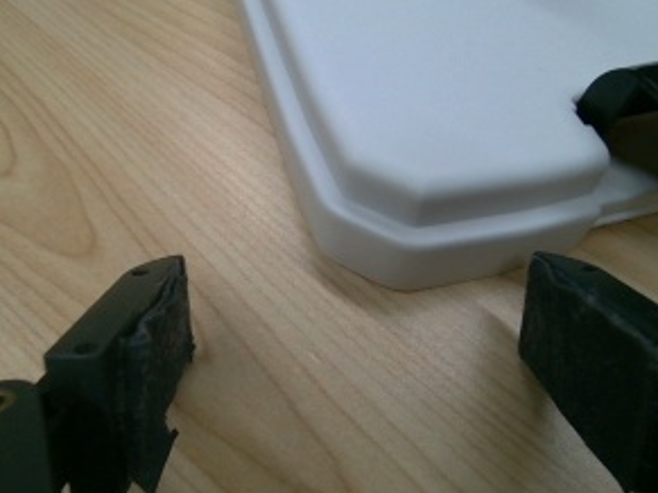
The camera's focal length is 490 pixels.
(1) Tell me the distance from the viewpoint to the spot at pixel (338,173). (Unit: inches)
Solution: The camera is 3.9 inches from the spot at pixel (338,173).
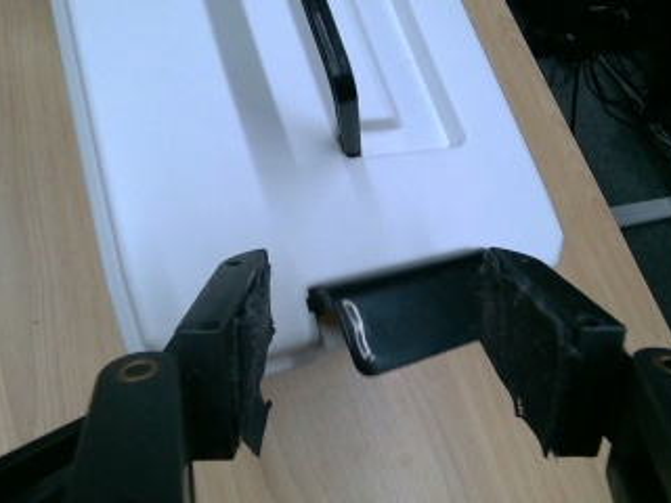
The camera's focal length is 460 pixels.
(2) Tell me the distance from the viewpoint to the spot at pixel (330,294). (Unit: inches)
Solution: The camera is 4.7 inches from the spot at pixel (330,294).
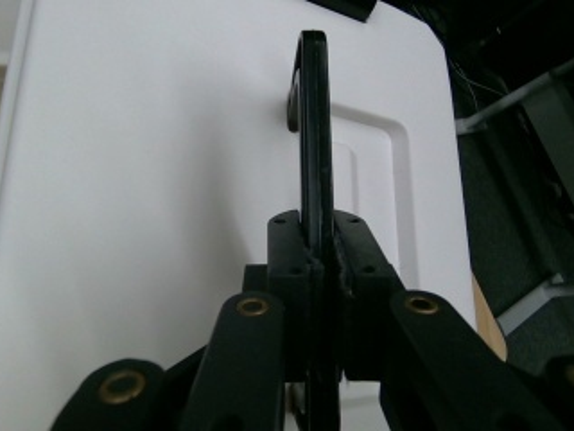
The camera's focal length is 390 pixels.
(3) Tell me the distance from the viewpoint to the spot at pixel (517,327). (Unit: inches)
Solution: The camera is 58.5 inches from the spot at pixel (517,327).
